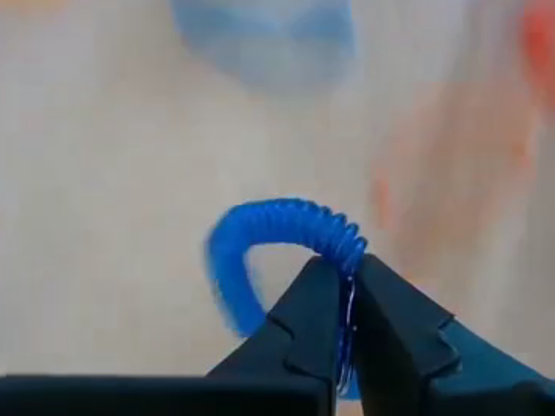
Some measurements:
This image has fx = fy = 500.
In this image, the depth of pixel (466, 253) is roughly 19.7 centimetres.
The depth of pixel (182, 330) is 18.7 centimetres.
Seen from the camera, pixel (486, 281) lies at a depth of 19.5 centimetres.
